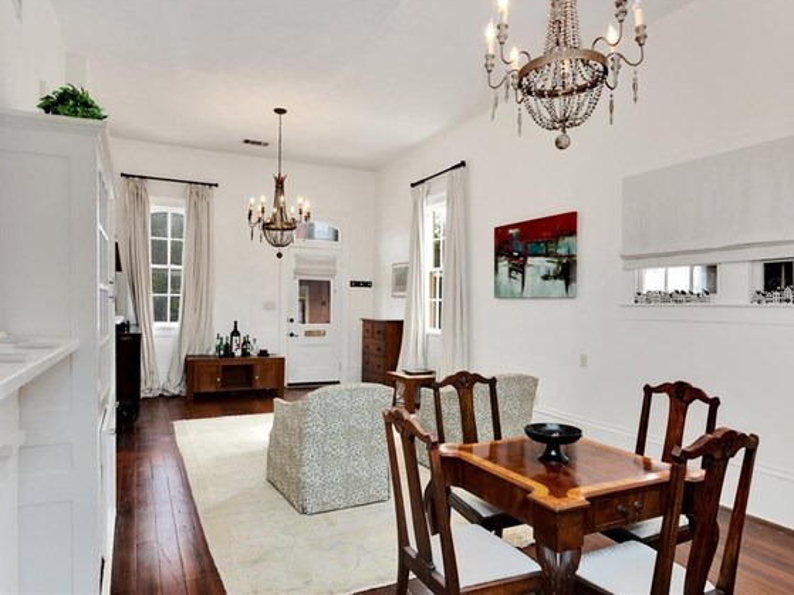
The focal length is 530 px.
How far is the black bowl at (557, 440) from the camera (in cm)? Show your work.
Endpoints: (524, 433), (582, 433)
Physical size: about 23.7 cm
Size in the image = 582 - 524 = 58 px
Depth = focal length * physical size / size in the image = 530 * 23.7 / 58 = 216.6 cm
